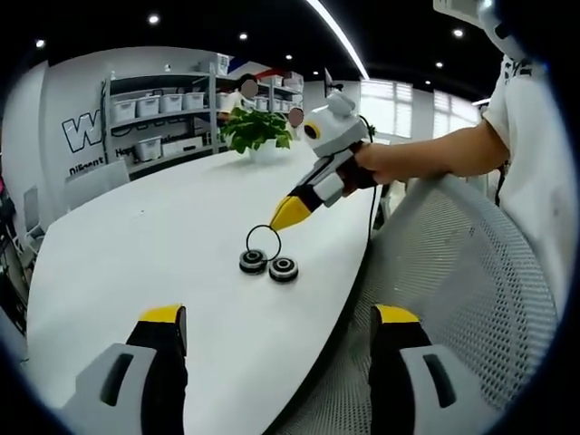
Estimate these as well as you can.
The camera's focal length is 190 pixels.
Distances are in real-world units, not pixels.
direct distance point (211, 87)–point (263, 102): 1.31 metres.
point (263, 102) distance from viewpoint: 3.12 metres.
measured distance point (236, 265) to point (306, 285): 0.12 metres.
